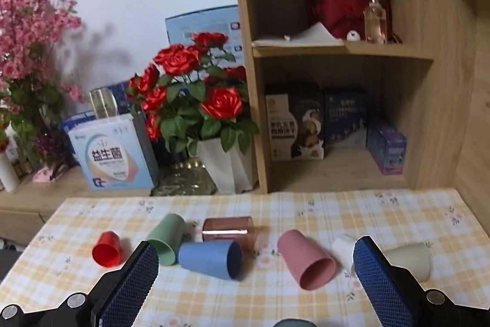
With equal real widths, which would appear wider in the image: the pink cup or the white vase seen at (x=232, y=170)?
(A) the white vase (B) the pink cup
(B) the pink cup
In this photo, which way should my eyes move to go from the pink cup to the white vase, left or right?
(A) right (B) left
(B) left
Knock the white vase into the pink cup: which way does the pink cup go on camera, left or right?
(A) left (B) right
(B) right
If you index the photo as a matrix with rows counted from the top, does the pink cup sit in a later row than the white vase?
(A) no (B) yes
(B) yes
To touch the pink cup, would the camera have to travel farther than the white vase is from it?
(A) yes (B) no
(B) no
